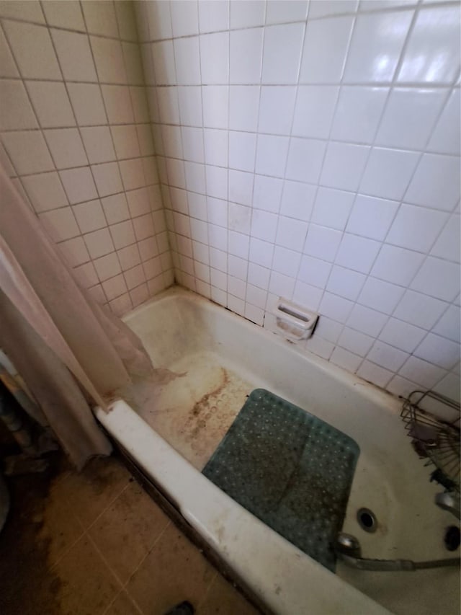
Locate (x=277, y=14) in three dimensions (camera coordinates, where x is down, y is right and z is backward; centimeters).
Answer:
(-75, 12, -63)

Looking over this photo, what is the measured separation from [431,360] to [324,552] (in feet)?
2.47

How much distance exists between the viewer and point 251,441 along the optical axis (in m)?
1.12

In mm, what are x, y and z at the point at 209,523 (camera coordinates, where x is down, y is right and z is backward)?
(532, -51, -610)

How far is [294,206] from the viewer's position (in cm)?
85

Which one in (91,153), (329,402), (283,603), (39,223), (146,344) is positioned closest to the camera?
(283,603)

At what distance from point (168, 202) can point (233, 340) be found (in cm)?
78

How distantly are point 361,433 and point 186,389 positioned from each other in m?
0.84

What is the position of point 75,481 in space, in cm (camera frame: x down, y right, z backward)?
(77, -69, -109)

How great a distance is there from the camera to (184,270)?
4.57 feet

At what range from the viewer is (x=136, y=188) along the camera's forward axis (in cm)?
108

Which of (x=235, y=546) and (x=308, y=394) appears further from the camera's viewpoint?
(x=308, y=394)

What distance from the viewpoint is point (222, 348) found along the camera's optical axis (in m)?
1.43

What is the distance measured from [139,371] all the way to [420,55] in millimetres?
1377

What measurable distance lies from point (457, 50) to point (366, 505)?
136 centimetres

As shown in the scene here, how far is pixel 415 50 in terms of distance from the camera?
0.52 m

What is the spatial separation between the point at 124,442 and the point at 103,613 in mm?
598

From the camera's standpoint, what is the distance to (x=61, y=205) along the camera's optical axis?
876 mm

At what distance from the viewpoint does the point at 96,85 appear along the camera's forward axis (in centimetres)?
83

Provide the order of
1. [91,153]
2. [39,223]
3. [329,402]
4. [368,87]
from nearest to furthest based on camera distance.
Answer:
[368,87]
[39,223]
[91,153]
[329,402]

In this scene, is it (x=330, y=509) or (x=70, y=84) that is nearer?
(x=70, y=84)

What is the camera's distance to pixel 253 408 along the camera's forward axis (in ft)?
4.08

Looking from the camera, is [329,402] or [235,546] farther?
[329,402]
